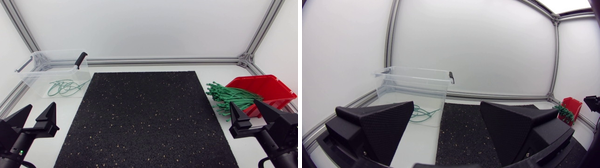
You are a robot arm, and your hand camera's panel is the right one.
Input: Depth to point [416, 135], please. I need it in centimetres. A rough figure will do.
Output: 28 centimetres
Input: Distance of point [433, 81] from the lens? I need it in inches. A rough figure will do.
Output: 11 inches
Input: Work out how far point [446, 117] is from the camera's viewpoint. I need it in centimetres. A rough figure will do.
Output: 39 centimetres
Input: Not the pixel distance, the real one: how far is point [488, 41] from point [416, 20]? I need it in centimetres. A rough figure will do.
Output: 46 centimetres
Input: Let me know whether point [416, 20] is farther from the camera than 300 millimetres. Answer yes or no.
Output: yes
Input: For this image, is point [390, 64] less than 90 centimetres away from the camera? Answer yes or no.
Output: yes
